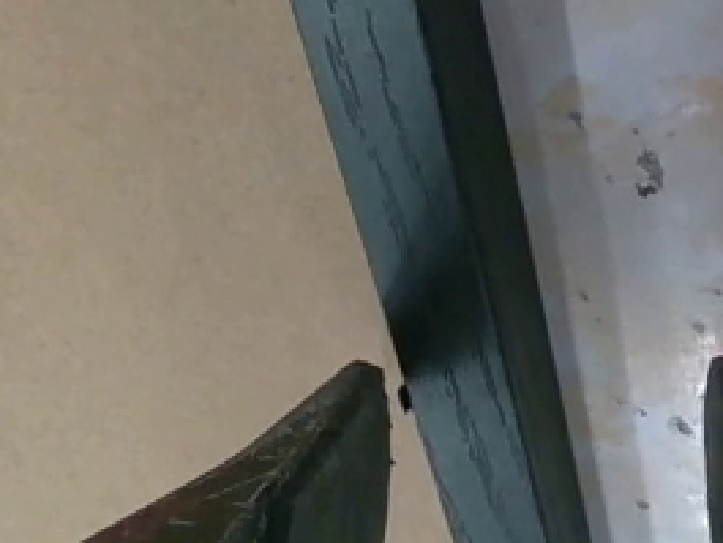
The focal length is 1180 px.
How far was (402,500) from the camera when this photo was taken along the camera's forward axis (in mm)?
181

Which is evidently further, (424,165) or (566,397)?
(566,397)

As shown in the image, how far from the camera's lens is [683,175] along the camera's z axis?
13.6 centimetres

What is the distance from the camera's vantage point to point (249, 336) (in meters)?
0.17

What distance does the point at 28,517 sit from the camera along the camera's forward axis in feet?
0.74

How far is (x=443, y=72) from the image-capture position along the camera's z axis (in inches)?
5.08

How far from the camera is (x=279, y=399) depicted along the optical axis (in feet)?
0.59

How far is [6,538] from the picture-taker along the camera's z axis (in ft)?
0.77

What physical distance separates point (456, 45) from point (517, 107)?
0.01 metres

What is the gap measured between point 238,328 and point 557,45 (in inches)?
2.60

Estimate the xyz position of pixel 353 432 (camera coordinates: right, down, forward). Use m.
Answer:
(0.000, 0.017, 0.126)

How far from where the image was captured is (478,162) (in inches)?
5.40

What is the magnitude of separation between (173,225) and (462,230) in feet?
0.15

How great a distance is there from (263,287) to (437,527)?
4.7cm

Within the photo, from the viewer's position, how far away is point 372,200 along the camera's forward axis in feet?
0.46

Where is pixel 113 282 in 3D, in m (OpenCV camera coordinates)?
(-0.034, 0.001, 0.178)

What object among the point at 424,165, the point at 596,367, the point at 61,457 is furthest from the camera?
the point at 61,457

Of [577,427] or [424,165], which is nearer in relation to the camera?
[424,165]

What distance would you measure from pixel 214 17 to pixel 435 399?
0.06 metres

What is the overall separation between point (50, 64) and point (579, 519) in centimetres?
9.7

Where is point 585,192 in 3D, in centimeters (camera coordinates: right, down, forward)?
(2.8, -1.0, 14.3)

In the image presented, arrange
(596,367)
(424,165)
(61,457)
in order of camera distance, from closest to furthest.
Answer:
(424,165) → (596,367) → (61,457)
